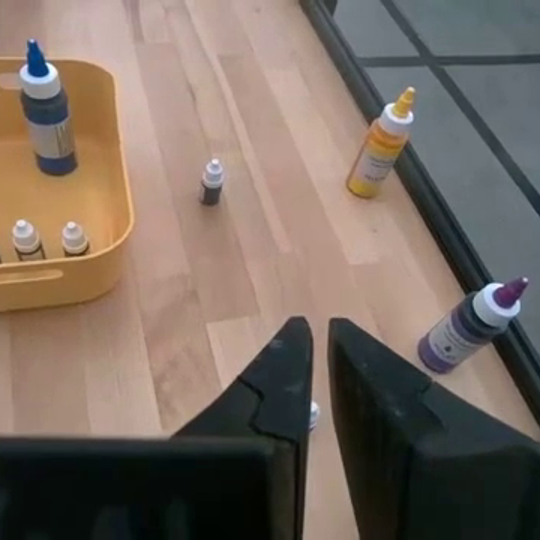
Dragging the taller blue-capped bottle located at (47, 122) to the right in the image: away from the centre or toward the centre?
Toward the centre
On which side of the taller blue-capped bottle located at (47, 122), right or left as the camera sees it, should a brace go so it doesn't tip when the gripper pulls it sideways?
Right
